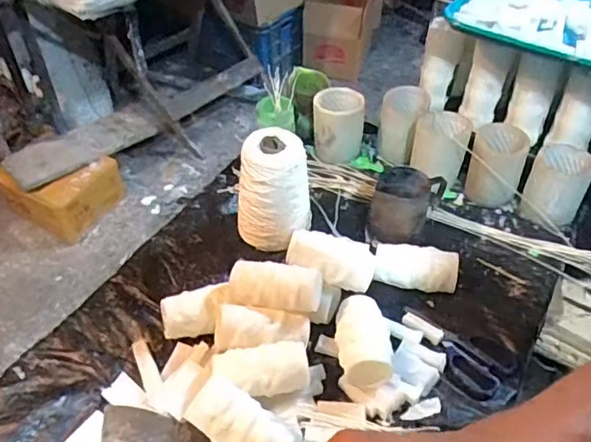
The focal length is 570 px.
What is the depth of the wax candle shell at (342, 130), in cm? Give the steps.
Endpoints: (339, 86), (339, 164)
Actual size ≈ 14.4 cm
Apparent size = 164 - 86 = 78 px
Depth = focal length × actual size / apparent size = 570 × 14.4 / 78 = 105.2 cm
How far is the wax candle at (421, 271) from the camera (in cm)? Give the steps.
Endpoints: (375, 264), (458, 272)
Actual size ≈ 12.6 cm
Apparent size = √((458 - 375)² + (272 - 264)²) = 83 px
Depth = focal length × actual size / apparent size = 570 × 12.6 / 83 = 86.5 cm
